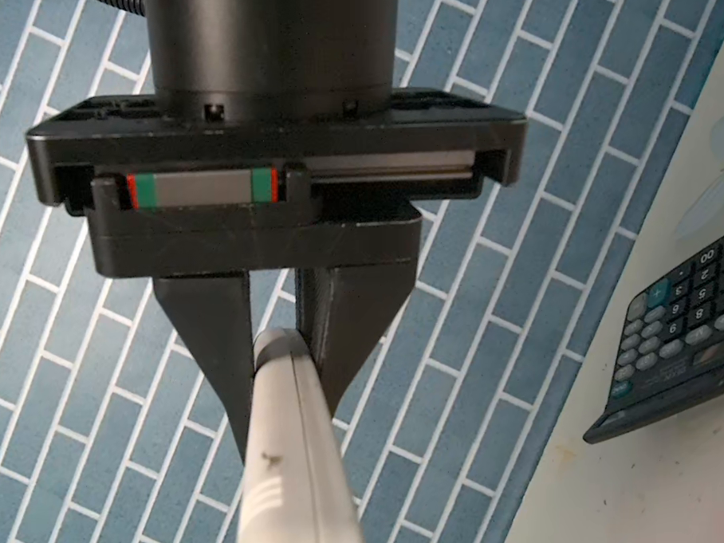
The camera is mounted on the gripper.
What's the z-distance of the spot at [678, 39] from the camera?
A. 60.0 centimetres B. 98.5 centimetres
A. 60.0 centimetres
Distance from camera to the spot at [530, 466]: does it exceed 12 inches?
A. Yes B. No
A. Yes
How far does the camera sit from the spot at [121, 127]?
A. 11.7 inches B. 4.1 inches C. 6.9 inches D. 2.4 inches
B. 4.1 inches
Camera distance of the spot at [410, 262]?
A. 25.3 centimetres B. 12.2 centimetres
B. 12.2 centimetres
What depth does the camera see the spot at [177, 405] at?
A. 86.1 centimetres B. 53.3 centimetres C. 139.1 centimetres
B. 53.3 centimetres
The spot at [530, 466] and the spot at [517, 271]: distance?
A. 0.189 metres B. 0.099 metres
A. 0.189 metres
